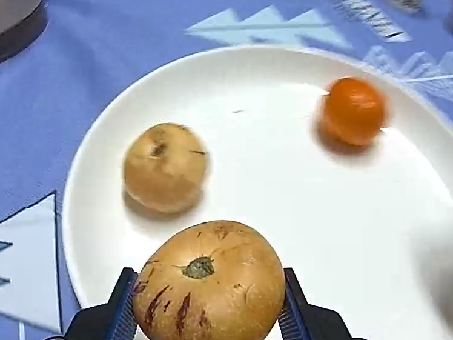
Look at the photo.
Prompt: Could you figure out which of the tan streaked fruit at (210, 290) and the white plate is farther away?
Response: the white plate

Prompt: Let's figure out how wide the small tan fruit at (165, 168) is.
Response: roughly 4.3cm

Prompt: closer to camera: the blue patterned tablecloth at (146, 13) or the small tan fruit at (165, 168)?
Response: the small tan fruit

Prompt: I want to know how far the orange is from the camera.
Response: roughly 21.9cm

